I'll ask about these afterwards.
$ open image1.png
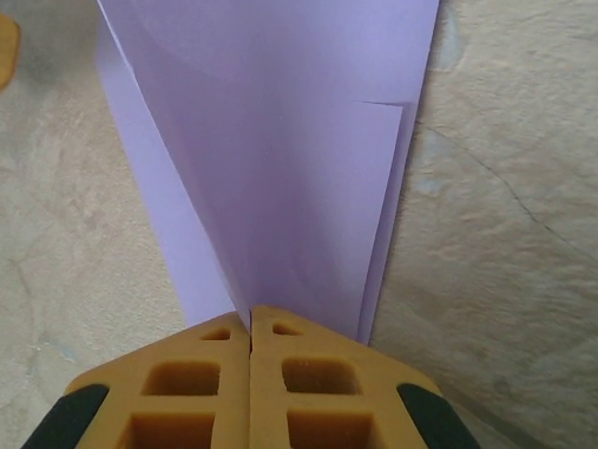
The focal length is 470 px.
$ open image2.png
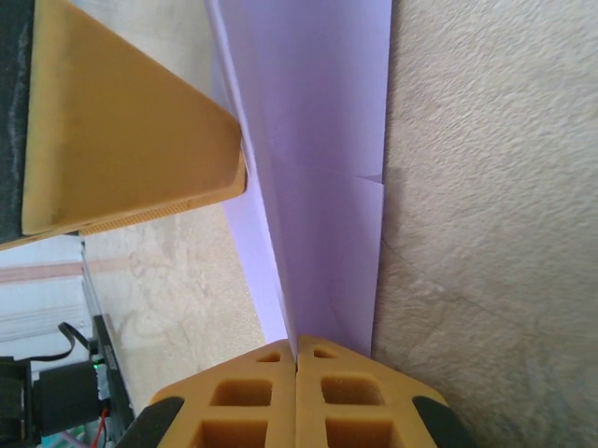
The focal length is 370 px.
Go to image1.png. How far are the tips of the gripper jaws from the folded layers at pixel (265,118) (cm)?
roughly 4.3 centimetres

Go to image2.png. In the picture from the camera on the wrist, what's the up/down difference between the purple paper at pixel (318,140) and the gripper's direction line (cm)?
up by 5.0 centimetres

